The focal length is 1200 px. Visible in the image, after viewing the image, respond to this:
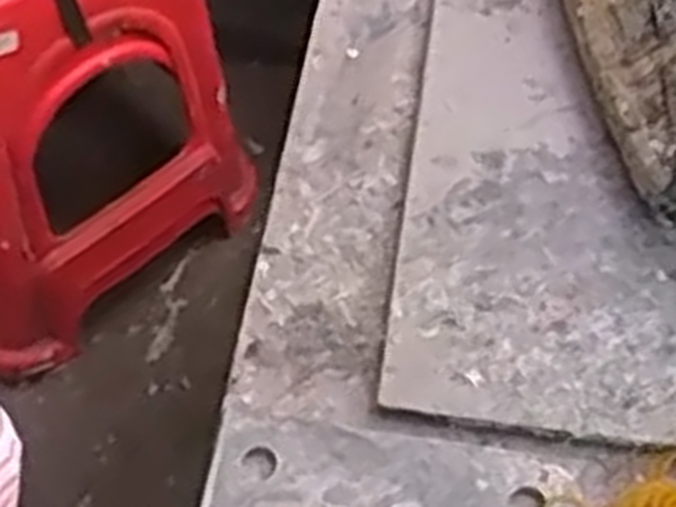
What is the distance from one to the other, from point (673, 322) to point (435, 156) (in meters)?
0.177

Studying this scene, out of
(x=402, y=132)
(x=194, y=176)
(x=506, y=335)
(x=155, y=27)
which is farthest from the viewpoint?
(x=194, y=176)

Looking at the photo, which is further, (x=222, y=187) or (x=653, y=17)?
(x=222, y=187)

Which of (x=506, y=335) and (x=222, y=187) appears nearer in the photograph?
(x=506, y=335)

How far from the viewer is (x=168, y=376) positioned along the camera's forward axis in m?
1.417

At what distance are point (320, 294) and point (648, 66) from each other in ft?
0.782

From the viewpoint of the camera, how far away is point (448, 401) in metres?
0.645

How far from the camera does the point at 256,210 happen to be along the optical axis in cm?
147.7

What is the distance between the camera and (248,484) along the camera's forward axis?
62.9 cm

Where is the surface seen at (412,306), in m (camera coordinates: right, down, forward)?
(0.042, 0.029, 0.674)

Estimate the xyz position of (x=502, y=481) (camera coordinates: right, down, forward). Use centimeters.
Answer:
(8.6, 11.8, 62.6)

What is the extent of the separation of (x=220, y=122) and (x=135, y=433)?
1.190ft

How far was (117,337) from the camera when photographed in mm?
1435

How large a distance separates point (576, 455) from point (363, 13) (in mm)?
337

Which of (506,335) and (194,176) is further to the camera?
(194,176)

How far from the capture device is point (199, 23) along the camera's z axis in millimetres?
1257

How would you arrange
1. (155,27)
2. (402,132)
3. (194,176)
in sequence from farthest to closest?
(194,176), (155,27), (402,132)

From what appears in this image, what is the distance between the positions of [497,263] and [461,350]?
0.195 ft

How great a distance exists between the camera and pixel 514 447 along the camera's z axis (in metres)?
0.634

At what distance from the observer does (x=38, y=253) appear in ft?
4.204

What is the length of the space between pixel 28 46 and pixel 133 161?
0.442 metres

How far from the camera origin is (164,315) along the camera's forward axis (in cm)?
144.4

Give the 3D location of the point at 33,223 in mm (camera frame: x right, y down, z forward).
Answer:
(-307, -31, 1265)
